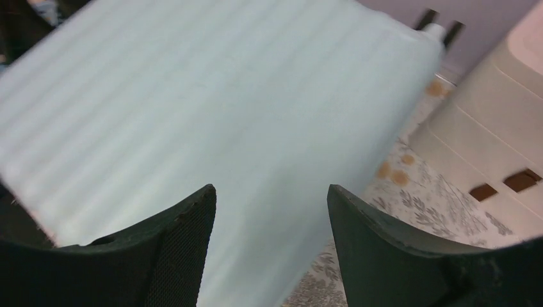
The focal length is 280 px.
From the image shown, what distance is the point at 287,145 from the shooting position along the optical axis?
0.26 m

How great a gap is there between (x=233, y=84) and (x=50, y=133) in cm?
18.7

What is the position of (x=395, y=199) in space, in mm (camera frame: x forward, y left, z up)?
(472, -208, -73)

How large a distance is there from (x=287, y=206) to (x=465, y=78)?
10.90 inches

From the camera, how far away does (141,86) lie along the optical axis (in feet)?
0.94

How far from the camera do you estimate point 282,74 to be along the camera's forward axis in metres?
0.28

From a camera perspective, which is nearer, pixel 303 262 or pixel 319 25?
pixel 303 262

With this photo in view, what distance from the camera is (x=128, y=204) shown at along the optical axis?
0.803ft

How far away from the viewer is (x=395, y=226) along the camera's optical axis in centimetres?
8.9

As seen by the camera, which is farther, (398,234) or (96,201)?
(96,201)

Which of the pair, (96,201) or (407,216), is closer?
(96,201)

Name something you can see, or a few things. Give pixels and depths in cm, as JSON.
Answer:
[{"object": "ribbed lid", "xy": [212, 109], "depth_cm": 27.3}]

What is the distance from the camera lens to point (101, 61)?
0.30 meters

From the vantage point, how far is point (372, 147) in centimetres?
25.2

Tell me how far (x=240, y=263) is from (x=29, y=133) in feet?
0.81

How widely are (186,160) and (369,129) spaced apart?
0.17 m

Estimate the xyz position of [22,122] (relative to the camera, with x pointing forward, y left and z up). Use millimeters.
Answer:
(276, 254, 35)

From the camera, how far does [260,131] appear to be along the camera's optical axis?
26.2 cm
